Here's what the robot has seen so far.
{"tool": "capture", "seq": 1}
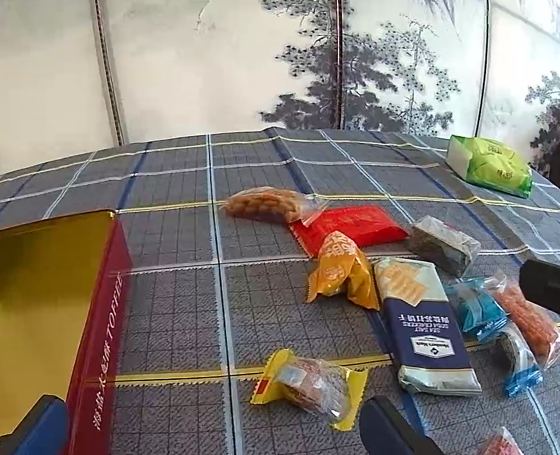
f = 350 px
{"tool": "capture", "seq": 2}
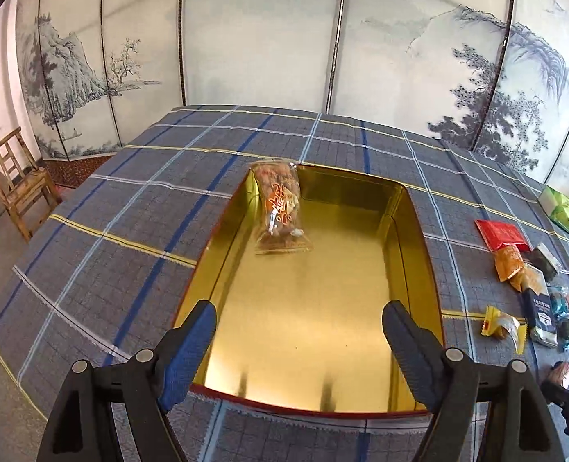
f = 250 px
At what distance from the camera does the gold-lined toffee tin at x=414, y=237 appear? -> around 21.9 cm
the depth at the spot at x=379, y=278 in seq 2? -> around 23.2 cm
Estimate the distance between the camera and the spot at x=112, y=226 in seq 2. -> around 26.5 cm
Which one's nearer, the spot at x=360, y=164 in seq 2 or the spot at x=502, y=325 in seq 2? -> the spot at x=502, y=325 in seq 2
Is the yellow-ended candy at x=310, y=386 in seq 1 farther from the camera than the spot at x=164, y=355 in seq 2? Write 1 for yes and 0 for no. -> 1
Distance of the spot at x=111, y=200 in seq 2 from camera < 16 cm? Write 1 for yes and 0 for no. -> 0
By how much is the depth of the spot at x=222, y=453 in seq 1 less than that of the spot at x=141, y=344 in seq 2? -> 2.5 cm
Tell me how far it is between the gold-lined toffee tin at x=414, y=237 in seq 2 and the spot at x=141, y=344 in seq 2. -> around 26.5 cm
